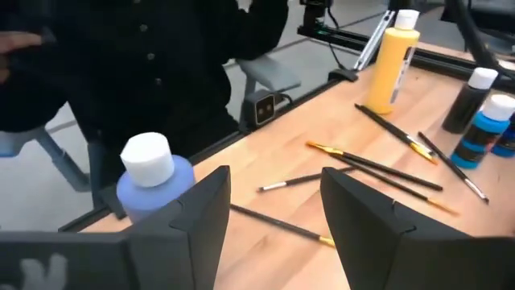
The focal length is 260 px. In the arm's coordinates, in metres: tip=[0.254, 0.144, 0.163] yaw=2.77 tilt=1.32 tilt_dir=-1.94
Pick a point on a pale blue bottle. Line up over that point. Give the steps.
Pale blue bottle: pixel (151, 179)
Going straight down, the gripper lands: below the image
Error right in the image ≈ -0.071 m
Error up in the image ≈ 0.034 m
Image right, in the arm's axes = (cos(yaw), sin(yaw)) = (cos(2.77), sin(2.77)) = (-0.932, 0.363)
Image up, in the arm's axes = (-sin(yaw), cos(yaw)) = (-0.363, -0.932)
Move = error right × image right + error up × image up = -0.071 × (-0.932, 0.363) + 0.034 × (-0.363, -0.932) = (0.054, -0.057) m
New position = tip + move = (0.254, 0.144) + (0.054, -0.057) = (0.308, 0.087) m
Distance to move = √(0.054² + (-0.057)²) = 0.079 m
Lined up before the move (within 0.02 m)? 0.079 ≥ 0.02, so no
